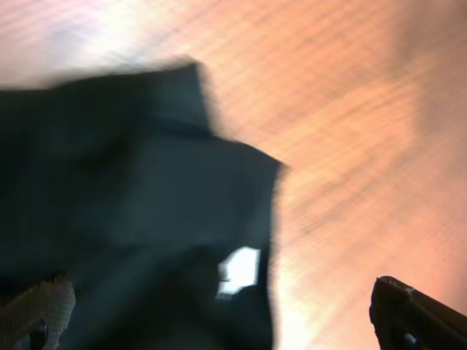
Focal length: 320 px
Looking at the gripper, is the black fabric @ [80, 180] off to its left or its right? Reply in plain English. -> Relative to my fingers, the black fabric @ [80, 180] is on my left.
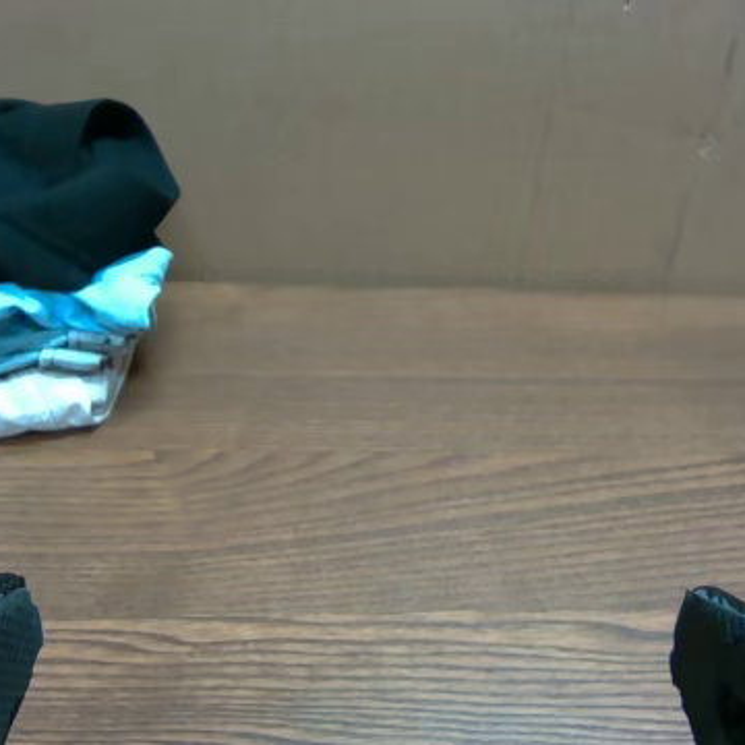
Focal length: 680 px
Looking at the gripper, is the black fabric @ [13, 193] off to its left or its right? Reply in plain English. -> Relative to my fingers, the black fabric @ [13, 193] is on my left.
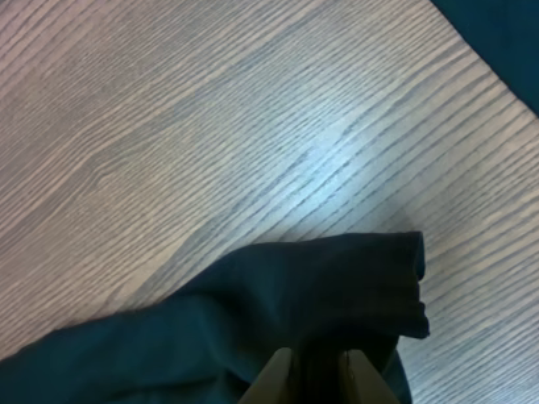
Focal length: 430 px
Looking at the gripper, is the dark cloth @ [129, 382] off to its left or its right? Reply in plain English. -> Relative to my fingers, the dark cloth @ [129, 382] is on my left.
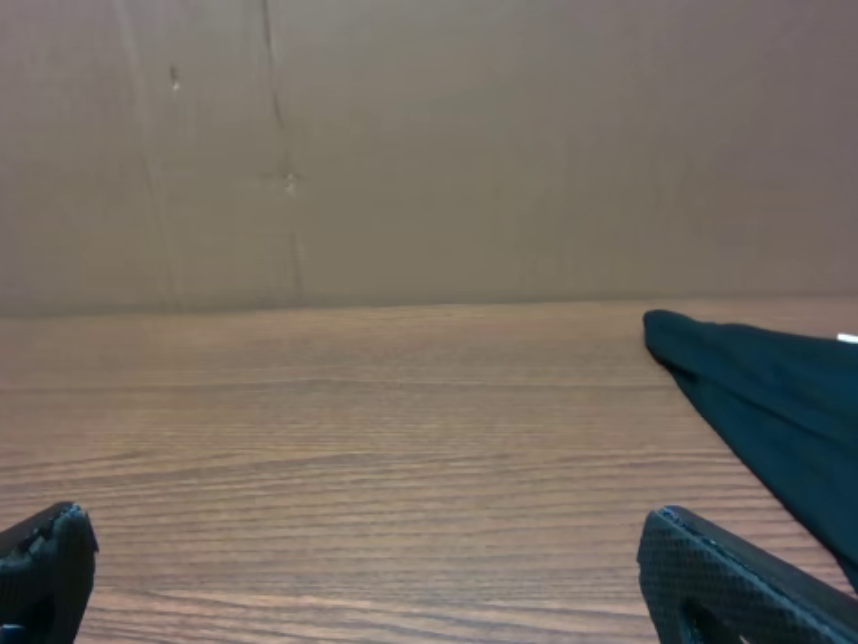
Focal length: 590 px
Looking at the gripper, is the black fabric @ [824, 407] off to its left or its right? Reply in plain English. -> Relative to my fingers, the black fabric @ [824, 407] is on my right.
